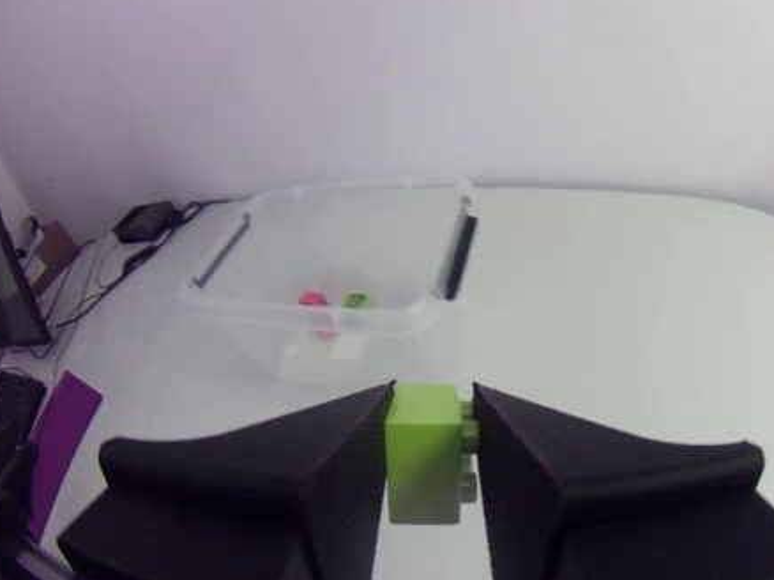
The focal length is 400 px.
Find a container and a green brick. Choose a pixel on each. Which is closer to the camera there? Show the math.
Container: pixel (322, 283), depth ≈ 57.2 cm
Green brick: pixel (424, 414), depth ≈ 9.6 cm
Compare the depths: 9.6 < 57.2
Closer to the camera: green brick
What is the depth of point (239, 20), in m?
0.532
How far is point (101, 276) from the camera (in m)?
0.855
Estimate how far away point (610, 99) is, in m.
0.510
